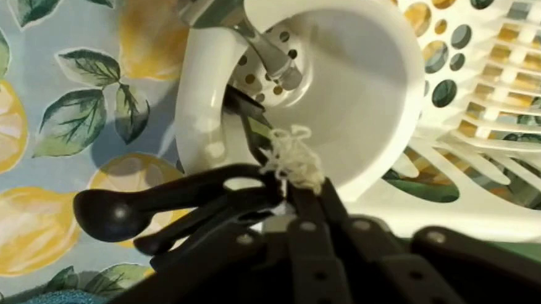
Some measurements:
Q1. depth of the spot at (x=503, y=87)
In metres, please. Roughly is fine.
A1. Around 0.36 m.

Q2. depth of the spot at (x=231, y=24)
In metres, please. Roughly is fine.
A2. Around 0.17 m.

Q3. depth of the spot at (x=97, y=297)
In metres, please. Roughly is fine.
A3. Around 0.33 m.

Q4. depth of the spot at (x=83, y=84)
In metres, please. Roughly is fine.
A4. Around 0.28 m.

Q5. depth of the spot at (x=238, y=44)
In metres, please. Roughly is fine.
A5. Around 0.19 m.

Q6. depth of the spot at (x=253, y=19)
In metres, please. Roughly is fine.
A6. Around 0.18 m.

